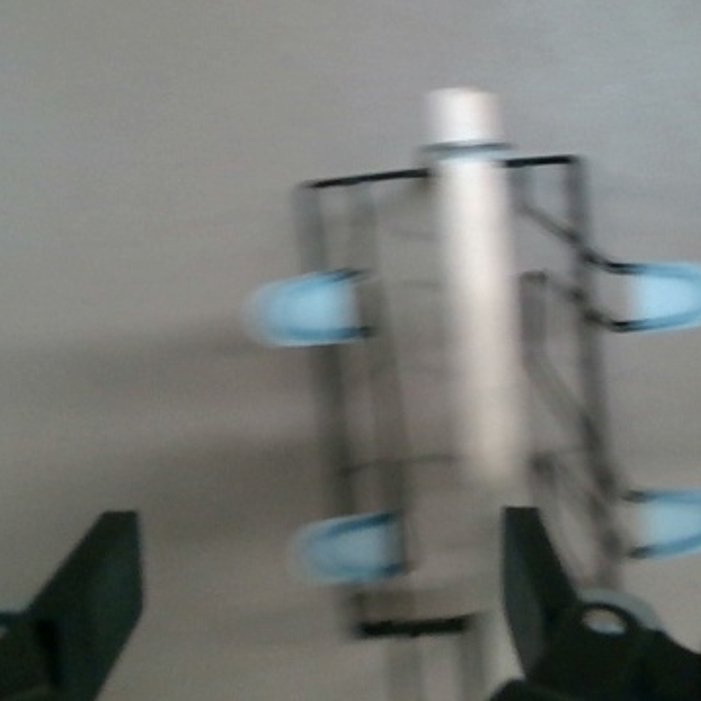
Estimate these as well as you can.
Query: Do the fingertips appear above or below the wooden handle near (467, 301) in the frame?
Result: Below
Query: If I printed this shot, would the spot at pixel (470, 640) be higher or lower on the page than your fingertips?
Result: Lower
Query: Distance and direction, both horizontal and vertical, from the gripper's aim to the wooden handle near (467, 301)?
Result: Right: 4.1 centimeters; up: 3.9 centimeters
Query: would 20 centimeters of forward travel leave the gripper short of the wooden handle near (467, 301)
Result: No
